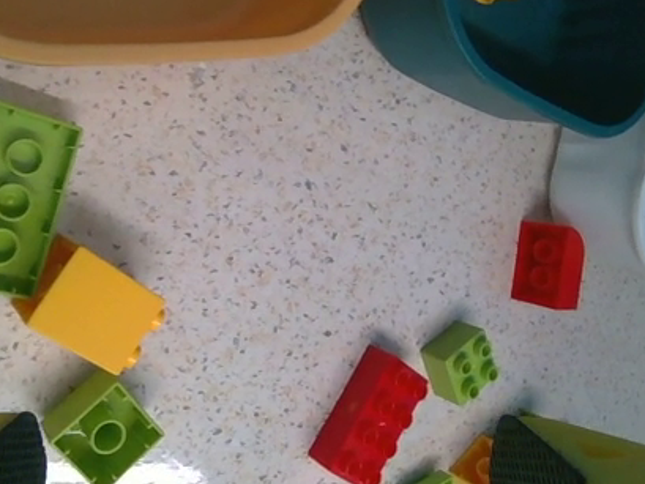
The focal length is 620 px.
<question>A person stands opposite the camera, facing it. Is 'reach left from the small green brick at x=459, y=355' the right advice for getting the yellow brick at x=89, y=305?</question>
<answer>no</answer>
<question>Suppose someone exchanges the positions of the yellow brick at x=89, y=305 and the small green brick at x=459, y=355; where would the yellow brick at x=89, y=305 sit relative to the small green brick at x=459, y=355 in the photo, right or left?</question>
<answer>right</answer>
